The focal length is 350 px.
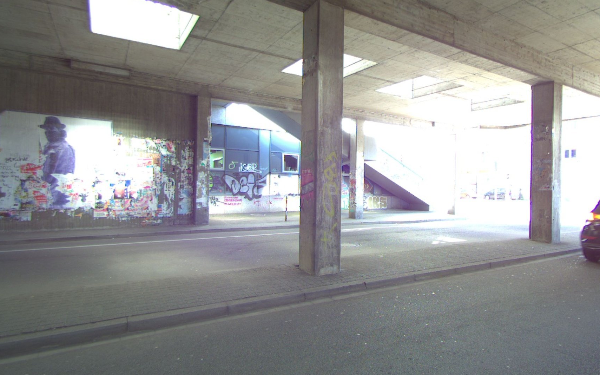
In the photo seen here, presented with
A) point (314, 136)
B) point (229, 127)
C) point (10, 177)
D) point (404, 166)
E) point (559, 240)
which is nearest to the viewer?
point (314, 136)

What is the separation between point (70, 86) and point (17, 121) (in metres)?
1.68

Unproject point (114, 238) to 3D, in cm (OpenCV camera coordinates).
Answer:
(-501, 132, 962)

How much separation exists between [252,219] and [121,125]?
18.0ft

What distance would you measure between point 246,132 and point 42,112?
8.30m

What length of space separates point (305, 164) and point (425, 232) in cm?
713

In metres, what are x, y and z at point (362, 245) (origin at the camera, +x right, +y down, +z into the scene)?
(1.54, 1.36, 8.40)

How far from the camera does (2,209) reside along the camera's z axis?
1006 centimetres

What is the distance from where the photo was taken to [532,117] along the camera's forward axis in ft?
29.4

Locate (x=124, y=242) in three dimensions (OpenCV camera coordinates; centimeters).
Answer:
(-436, 130, 883)

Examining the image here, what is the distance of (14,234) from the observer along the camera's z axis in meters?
9.46

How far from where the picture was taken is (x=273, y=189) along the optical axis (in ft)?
58.4

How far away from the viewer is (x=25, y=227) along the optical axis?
10.3 meters

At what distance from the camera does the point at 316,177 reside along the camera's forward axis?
5236 mm

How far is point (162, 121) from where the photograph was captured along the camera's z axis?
12.0 meters

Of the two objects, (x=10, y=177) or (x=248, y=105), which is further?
(x=248, y=105)

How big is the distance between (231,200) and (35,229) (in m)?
7.81

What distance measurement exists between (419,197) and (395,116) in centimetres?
573

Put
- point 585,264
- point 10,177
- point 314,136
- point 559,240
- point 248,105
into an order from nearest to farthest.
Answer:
point 314,136 → point 585,264 → point 559,240 → point 10,177 → point 248,105

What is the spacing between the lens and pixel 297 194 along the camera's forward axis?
220 inches

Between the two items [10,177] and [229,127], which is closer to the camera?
[10,177]

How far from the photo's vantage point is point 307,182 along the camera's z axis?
5.31 metres
